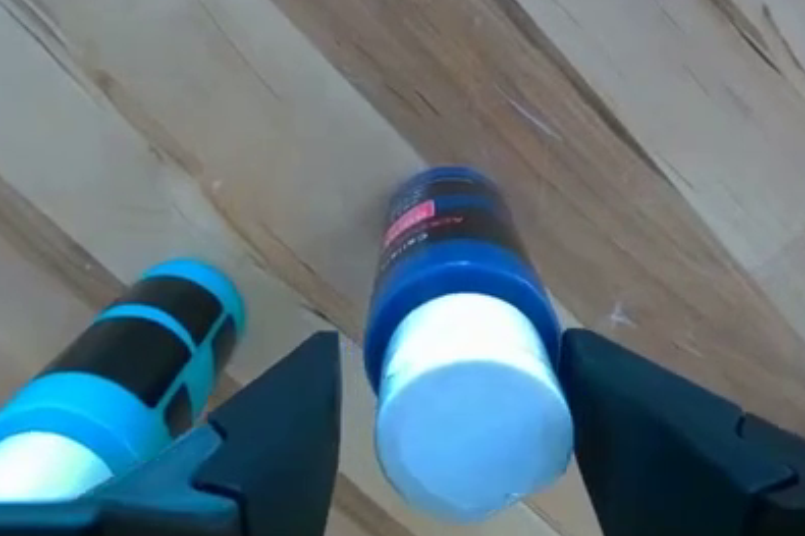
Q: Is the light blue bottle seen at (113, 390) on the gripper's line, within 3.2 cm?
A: No
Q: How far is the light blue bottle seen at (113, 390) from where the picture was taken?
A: 12.6 cm
